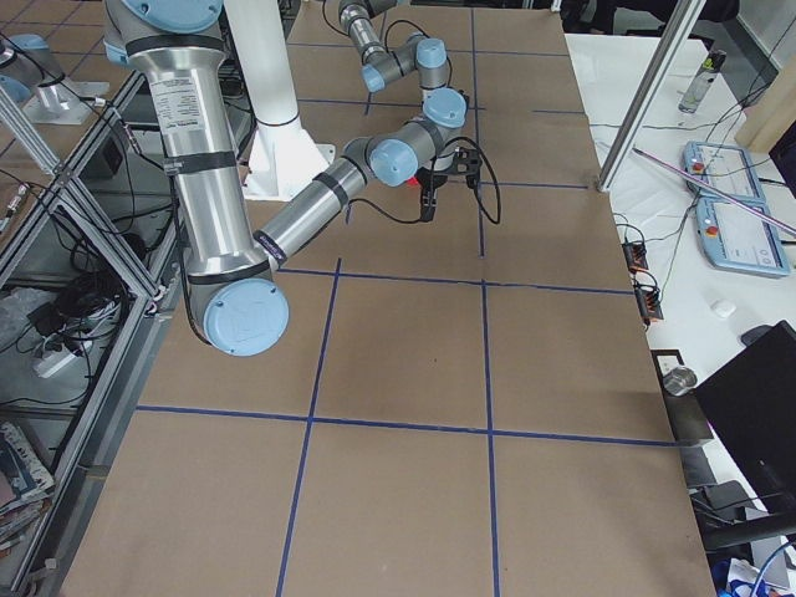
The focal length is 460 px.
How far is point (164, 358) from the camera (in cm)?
110.9
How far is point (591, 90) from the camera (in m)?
1.957
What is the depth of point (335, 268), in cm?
126.8
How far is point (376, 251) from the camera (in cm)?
130.1
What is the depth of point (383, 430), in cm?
100.9
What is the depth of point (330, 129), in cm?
162.6
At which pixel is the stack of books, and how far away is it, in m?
(26, 488), 1.533 m
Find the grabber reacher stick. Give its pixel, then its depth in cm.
(745, 207), 150.1 cm
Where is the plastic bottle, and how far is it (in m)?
(694, 97), 1.812 m
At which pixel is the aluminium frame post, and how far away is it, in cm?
(661, 75), 111.5 cm
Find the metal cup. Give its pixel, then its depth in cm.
(678, 382), 108.6 cm
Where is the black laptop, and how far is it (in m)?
(750, 406), 0.859 m
